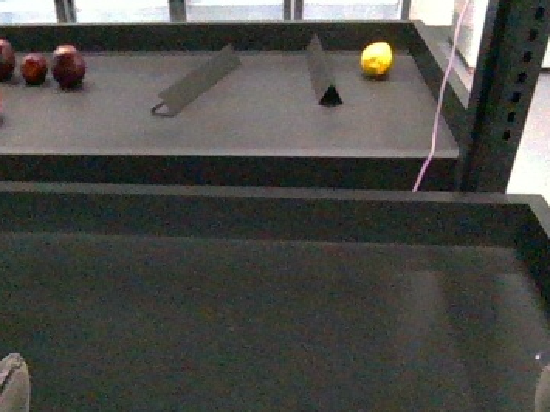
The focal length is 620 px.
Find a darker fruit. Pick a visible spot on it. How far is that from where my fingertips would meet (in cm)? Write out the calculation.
Where the fingertips would meet: at (279, 381), depth ≈ 10.0 cm
Darker fruit: at (67, 61), depth ≈ 130.8 cm
Forward = object depth - fingertip depth = 130.8 - 10.0 = 120.8 cm
Right of the fingertips ≈ -35.6 cm
Down from the fingertips ≈ -40.9 cm
Total distance = √(forward² + right² + down²) = √(120.8² + (-35.6)² + (-40.9)²) = 132.4 cm
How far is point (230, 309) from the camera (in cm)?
73.4
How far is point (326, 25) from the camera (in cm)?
148.9
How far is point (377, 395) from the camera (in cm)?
61.9
